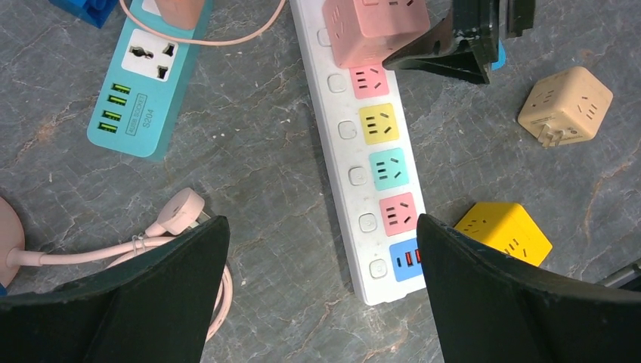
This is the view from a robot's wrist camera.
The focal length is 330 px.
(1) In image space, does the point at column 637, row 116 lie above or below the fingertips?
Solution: Above.
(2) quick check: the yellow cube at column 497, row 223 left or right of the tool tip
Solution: Right.
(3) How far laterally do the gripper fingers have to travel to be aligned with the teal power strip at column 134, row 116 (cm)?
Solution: Left: 14.2 cm.
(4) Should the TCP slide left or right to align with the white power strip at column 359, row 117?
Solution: Right.
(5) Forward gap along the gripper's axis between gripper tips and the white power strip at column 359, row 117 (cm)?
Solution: 14.9 cm.
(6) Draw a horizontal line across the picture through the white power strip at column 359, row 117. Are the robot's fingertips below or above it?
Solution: Below.
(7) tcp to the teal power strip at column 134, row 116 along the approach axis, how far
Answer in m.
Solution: 0.115 m.
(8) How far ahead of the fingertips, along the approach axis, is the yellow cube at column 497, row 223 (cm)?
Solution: 7.7 cm.
